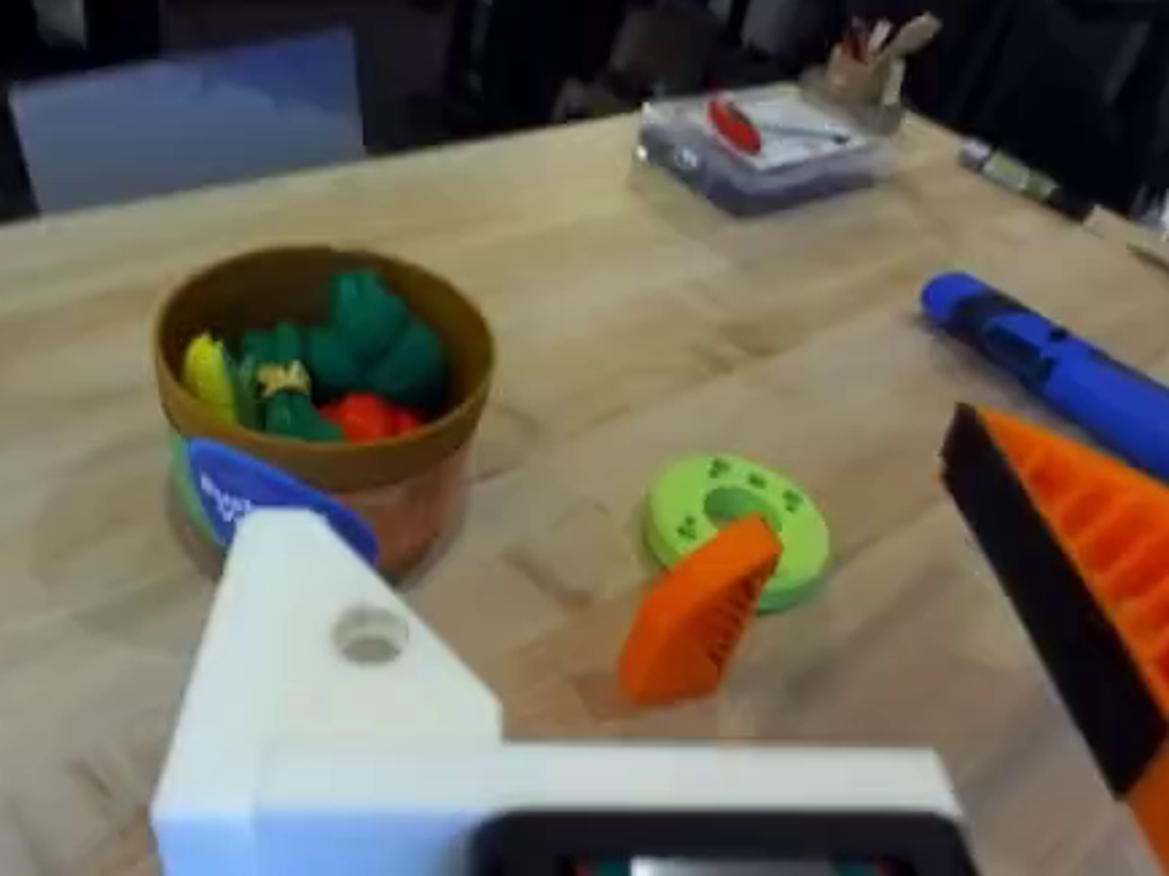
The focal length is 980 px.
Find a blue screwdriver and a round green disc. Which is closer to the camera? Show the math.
Blue screwdriver: pixel (1127, 409), depth ≈ 57.7 cm
Round green disc: pixel (713, 487), depth ≈ 48.4 cm
Comparison: 48.4 < 57.7
Answer: round green disc
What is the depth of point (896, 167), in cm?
89.6
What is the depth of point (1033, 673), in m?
0.448
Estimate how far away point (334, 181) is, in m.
0.708
